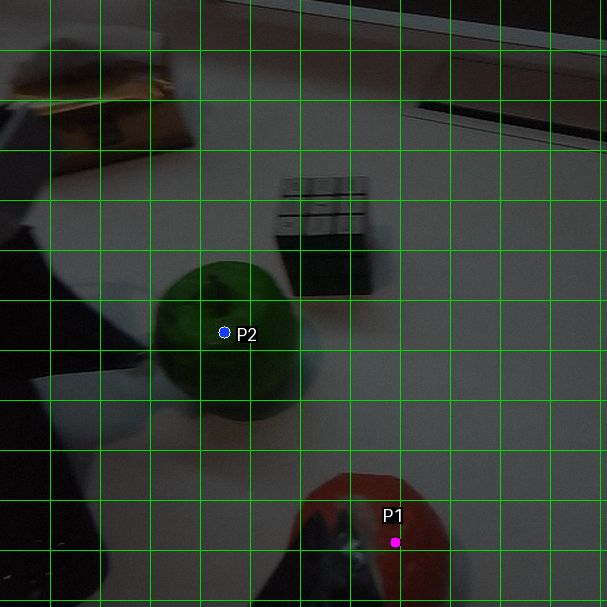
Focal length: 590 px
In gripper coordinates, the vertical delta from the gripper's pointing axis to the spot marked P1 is 13cm down.
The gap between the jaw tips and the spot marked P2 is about 23cm.
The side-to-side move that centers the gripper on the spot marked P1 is 1cm to the right.
